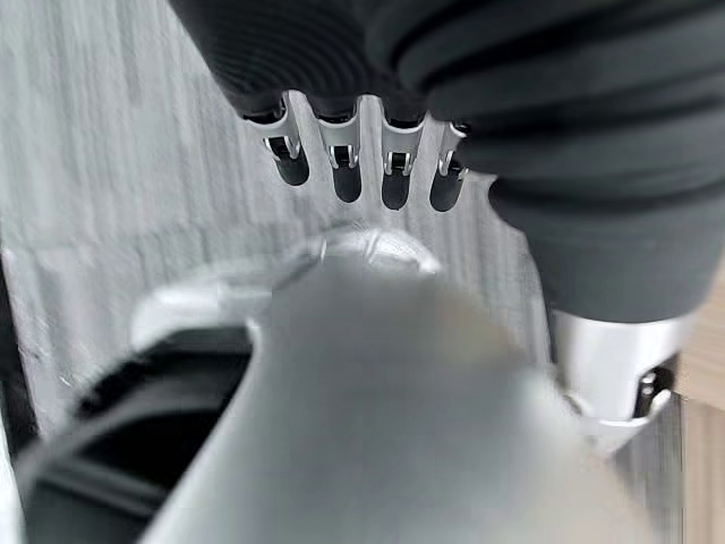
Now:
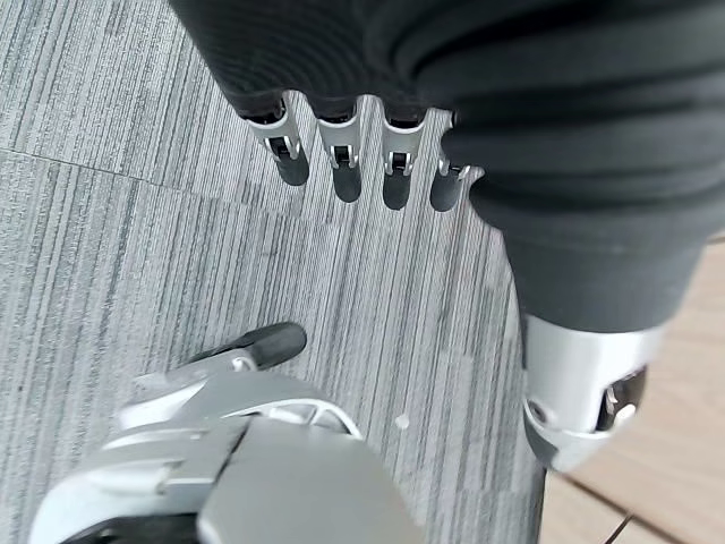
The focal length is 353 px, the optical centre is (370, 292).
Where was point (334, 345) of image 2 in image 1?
hidden
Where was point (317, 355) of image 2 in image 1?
hidden
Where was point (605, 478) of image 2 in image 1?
out of view
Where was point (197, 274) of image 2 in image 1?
hidden
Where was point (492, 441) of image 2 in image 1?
hidden
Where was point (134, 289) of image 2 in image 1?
hidden
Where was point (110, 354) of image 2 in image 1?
hidden
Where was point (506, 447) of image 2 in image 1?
hidden
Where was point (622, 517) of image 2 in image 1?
out of view
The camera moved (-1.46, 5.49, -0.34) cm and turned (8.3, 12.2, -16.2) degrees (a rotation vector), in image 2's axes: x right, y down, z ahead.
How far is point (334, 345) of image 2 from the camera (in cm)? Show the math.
Match in image 1: hidden, so can't triangulate
Estimated depth ≈ 62.3 cm
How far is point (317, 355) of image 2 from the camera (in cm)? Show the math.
Match in image 1: hidden, so can't triangulate
Estimated depth ≈ 61.3 cm
